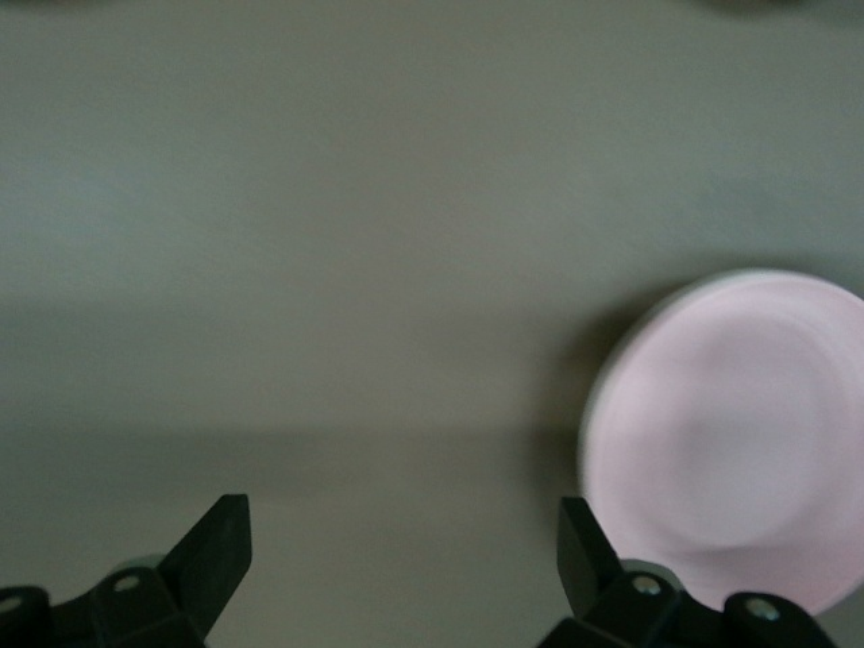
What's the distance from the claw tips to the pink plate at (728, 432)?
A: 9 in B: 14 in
A: 9 in
